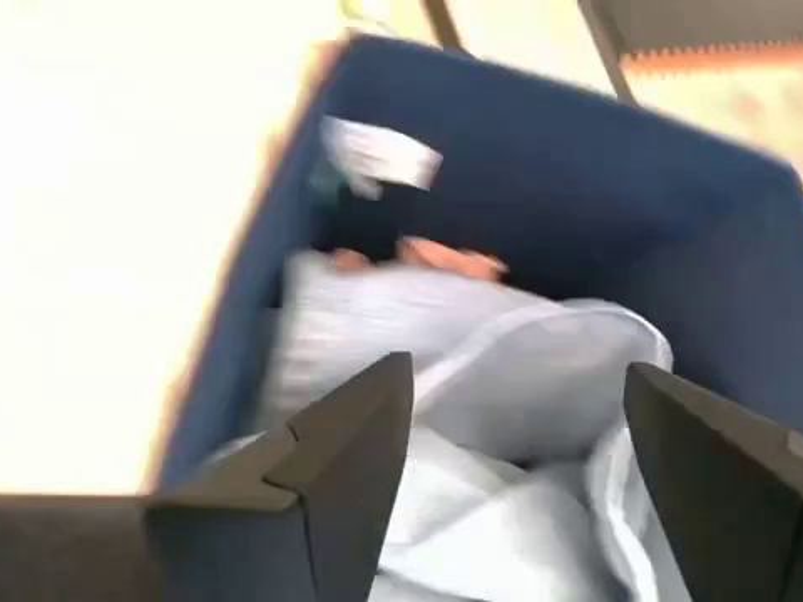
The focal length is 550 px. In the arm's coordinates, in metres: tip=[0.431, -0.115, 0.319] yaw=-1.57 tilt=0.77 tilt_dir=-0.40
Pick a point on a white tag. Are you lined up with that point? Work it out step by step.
White tag: at (378, 156)
Going straight down, the gripper lands at: (321, 465)
Error right in the picture ≈ -0.010 m, ignoring height (the point only appears right of the landing spot because of the viewpoint)
Error up in the picture ≈ 0.128 m
Picture right, in the arm's axes = (cos(yaw), sin(yaw)) = (cos(-1.57), sin(-1.57)) = (0.001, -1.000)
Picture up, in the arm's axes = (-sin(yaw), cos(yaw)) = (1.000, 0.001)
Move = error right * picture right + error up * picture up = -0.010 * (0.001, -1.000) + 0.128 * (1.000, 0.001) = (0.128, 0.010) m
New position = tip + move = (0.431, -0.115) + (0.128, 0.010) = (0.559, -0.105) m
Distance to move = sqrt(0.128^2 + 0.010^2) = 0.128 m
Lined up (within 0.02 m)? 0.128 >= 0.02, so no
